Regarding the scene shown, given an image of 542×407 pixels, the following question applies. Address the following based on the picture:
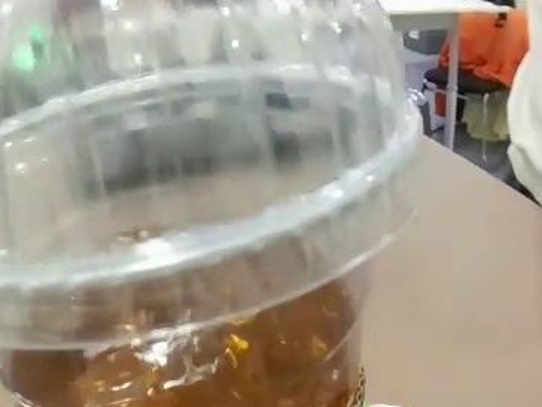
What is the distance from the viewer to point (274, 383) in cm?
7.9

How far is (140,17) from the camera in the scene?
7.0cm

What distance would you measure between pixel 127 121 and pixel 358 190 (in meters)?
0.032

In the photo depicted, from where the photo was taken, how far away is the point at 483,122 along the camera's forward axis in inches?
112.85

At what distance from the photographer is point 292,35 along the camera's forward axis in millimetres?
74

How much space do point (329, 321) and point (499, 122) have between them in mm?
3092

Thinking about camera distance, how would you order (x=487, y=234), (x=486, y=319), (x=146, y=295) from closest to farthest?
(x=146, y=295), (x=486, y=319), (x=487, y=234)

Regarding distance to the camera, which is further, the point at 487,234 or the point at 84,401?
the point at 487,234

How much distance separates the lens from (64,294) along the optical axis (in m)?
0.062

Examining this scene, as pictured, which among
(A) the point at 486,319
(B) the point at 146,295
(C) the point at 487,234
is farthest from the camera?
(C) the point at 487,234

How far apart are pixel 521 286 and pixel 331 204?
40.1 centimetres

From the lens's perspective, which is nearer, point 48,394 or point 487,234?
point 48,394

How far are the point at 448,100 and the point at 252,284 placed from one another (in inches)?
104.69

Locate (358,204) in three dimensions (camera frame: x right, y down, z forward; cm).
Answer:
(1.2, 0.0, 7.2)

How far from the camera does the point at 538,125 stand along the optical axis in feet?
1.837

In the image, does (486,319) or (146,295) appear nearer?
(146,295)

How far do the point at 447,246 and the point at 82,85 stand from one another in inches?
17.54

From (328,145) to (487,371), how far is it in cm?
31.8

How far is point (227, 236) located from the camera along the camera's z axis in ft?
0.213

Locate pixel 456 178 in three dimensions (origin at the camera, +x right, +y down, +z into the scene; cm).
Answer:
(21.2, -2.9, 59.2)

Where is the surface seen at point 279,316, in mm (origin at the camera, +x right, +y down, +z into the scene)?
(1, 16, 77)

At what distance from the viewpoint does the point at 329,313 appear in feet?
0.266

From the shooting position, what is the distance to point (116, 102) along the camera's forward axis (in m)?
0.069
